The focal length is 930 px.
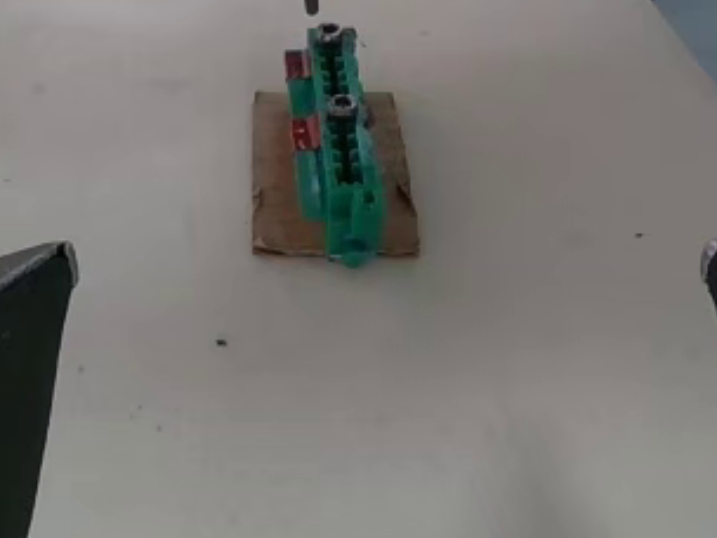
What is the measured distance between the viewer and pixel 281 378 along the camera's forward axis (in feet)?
0.459

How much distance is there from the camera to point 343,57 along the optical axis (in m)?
0.168

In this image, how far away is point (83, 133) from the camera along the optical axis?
17.0cm

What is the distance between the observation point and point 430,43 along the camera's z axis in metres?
0.196

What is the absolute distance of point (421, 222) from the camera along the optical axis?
0.163 metres

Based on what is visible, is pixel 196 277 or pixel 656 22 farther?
pixel 656 22

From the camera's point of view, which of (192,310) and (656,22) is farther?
(656,22)

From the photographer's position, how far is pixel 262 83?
0.184 meters

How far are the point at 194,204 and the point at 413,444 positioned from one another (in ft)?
0.192

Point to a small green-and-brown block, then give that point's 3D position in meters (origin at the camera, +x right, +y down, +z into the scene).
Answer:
[333,152], at (-0.004, -0.019, 0.152)

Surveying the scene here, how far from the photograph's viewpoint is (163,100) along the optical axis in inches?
7.01

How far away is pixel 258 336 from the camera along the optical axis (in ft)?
0.475

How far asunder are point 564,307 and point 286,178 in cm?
5.3

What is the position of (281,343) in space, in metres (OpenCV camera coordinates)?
(-0.012, 0.011, 0.144)

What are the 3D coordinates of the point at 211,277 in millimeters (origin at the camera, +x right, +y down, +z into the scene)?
(-24, 1, 152)

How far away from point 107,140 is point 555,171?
8.4 cm

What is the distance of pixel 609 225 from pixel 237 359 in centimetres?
7.0
